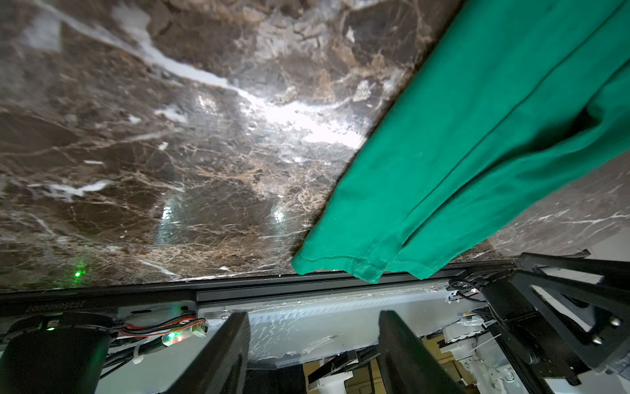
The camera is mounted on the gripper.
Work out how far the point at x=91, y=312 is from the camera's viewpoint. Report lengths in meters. 0.184
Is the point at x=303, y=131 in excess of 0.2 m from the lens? no
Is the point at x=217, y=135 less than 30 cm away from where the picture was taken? yes
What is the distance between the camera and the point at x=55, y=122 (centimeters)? 9.4
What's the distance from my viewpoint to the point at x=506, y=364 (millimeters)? 1011
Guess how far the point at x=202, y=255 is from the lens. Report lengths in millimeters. 184
